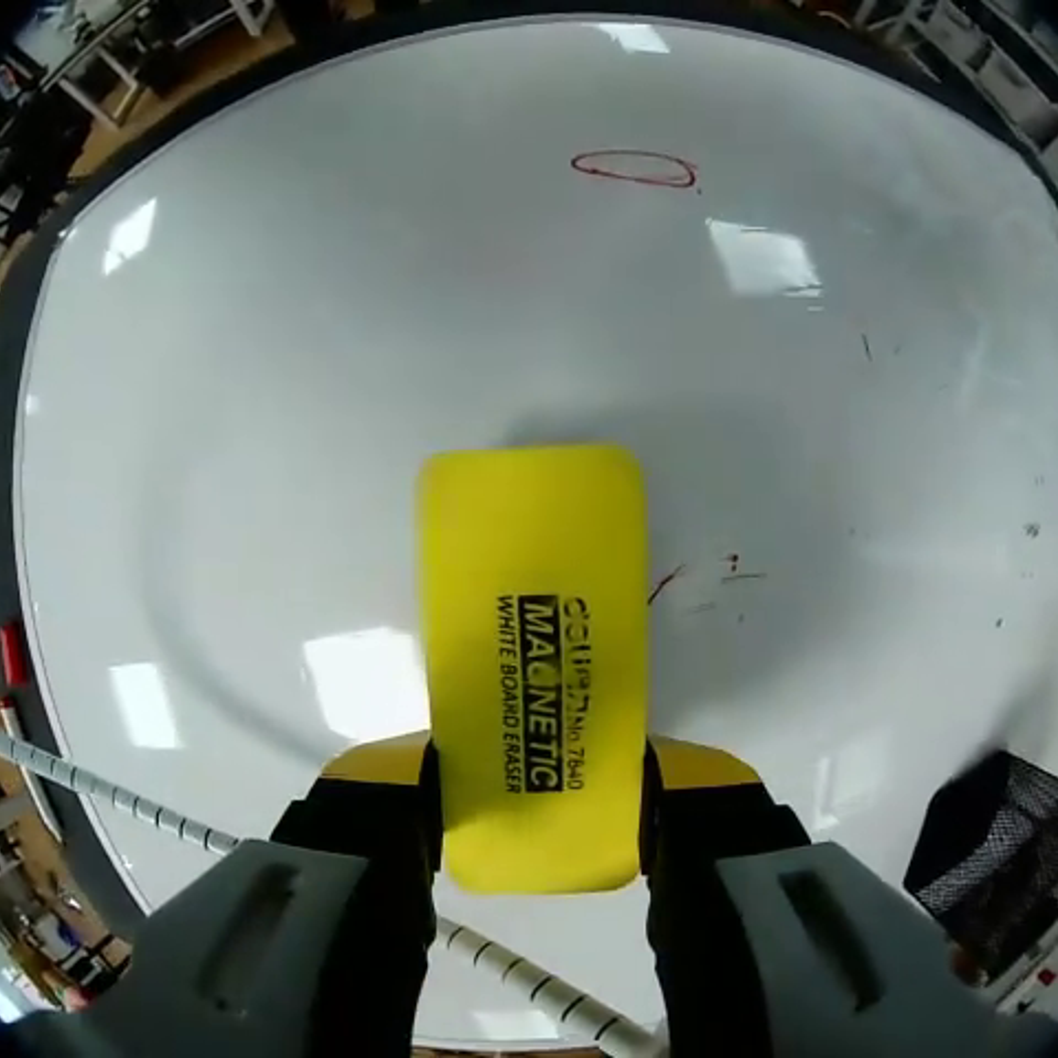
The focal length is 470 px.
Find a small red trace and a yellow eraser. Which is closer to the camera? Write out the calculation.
Small red trace: at (673, 170), depth ≈ 13.5 cm
Yellow eraser: at (532, 534), depth ≈ 9.0 cm
Depths: 9.0 < 13.5
Closer: yellow eraser
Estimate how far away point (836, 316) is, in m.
0.135
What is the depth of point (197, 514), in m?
0.140
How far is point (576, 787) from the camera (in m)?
0.086
